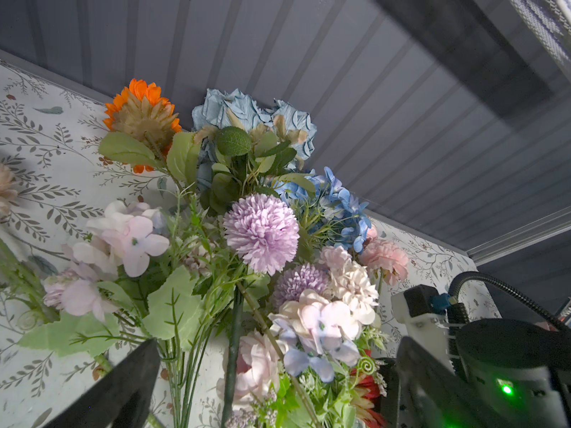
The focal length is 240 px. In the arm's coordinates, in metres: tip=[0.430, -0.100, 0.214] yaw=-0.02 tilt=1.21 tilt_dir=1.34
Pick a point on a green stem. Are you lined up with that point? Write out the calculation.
Green stem: pixel (101, 360)
Going straight down, the gripper lands at: (185, 393)
Gap right in the image ≈ -0.070 m
Gap up in the image ≈ 0.024 m
Image right, in the arm's axes = (cos(yaw), sin(yaw)) = (cos(-0.02), sin(-0.02)) = (1.000, -0.020)
Image up, in the arm's axes = (-sin(yaw), cos(yaw)) = (0.020, 1.000)
Move = gap right * image right + gap up * image up = -0.070 * (1.000, -0.020) + 0.024 * (0.020, 1.000) = (-0.070, 0.025) m
Goal = tip + move = (0.430, -0.100) + (-0.070, 0.025) = (0.360, -0.075) m
Length of the move = sqrt((-0.070)^2 + 0.025^2) = 0.074 m
Lined up (within 0.02 m)? 0.074 >= 0.02, so no
